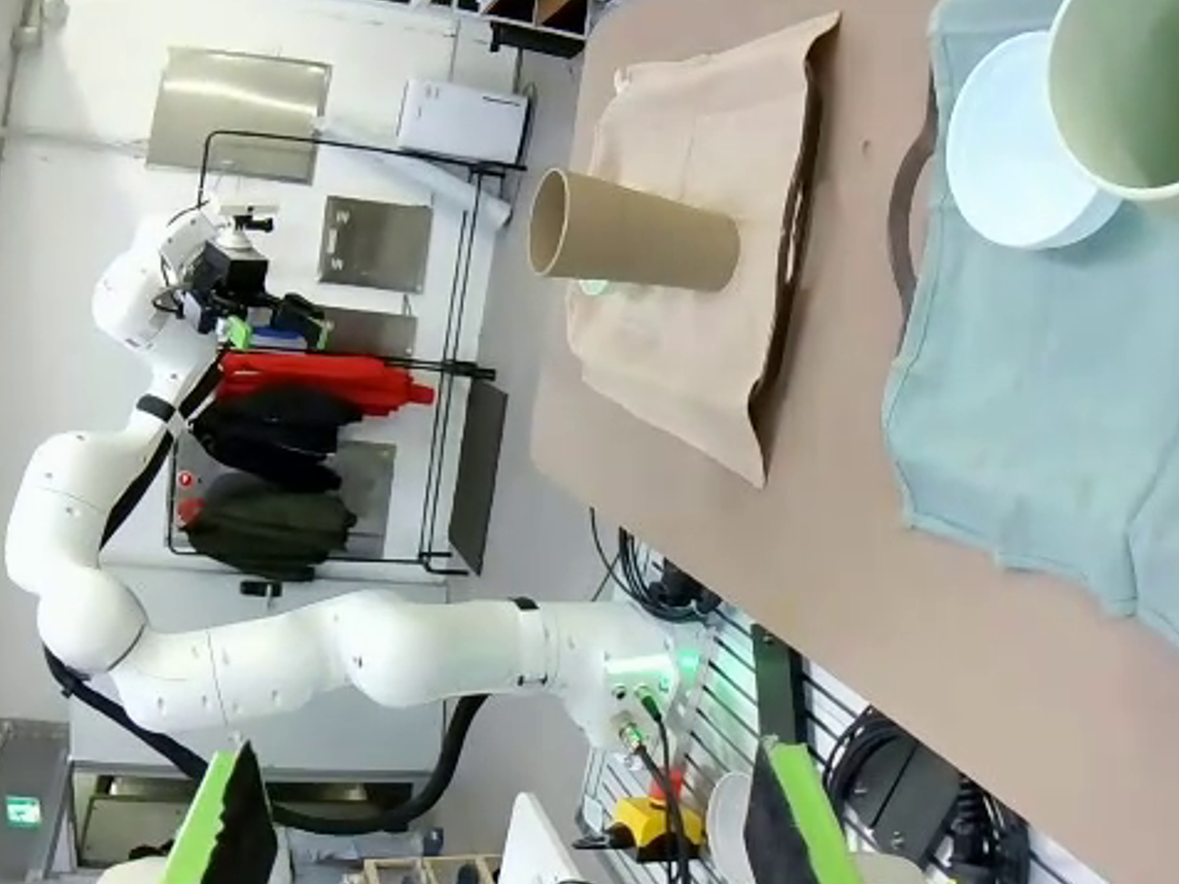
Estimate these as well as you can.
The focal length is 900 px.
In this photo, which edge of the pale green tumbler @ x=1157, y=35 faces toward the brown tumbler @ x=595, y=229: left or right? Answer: left
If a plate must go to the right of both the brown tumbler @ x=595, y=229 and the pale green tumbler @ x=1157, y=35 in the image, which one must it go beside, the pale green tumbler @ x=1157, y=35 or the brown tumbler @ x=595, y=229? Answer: the pale green tumbler
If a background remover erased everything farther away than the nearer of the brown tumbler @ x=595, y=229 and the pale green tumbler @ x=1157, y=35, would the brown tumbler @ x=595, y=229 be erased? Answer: yes
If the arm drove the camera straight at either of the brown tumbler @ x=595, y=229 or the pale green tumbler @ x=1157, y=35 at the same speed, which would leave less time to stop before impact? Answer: the pale green tumbler
